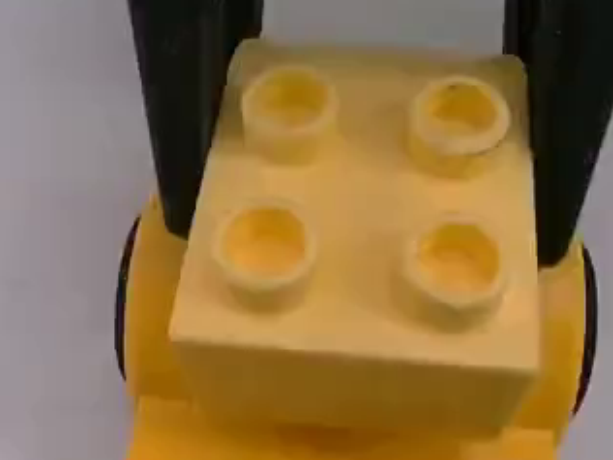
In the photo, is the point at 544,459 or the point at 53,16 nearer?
the point at 544,459

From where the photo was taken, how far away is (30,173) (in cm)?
14.3

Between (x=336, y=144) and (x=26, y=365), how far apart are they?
69 mm

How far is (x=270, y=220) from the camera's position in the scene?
0.244 ft

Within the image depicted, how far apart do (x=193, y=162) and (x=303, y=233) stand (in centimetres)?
1.7

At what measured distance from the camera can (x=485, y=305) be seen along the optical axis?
0.067 meters

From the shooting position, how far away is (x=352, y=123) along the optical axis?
0.080 m

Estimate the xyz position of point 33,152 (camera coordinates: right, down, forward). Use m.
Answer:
(-0.052, -0.015, 0.146)

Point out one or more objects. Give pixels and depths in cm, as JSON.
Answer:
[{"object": "dark wheels", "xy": [590, 334], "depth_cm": 9.9}, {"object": "pale yellow block", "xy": [354, 332], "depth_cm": 7.0}]

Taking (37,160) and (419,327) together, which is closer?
(419,327)

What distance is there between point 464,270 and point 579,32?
0.082 feet

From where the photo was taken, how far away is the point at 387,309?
7.0cm

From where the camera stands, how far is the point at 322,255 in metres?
0.073

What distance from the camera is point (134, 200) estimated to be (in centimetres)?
13.9

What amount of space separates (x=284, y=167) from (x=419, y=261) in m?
0.018

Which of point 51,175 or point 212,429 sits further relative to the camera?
point 51,175

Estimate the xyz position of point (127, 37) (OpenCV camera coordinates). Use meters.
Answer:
(-0.038, -0.041, 0.166)

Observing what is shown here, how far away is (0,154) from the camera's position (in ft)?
0.478
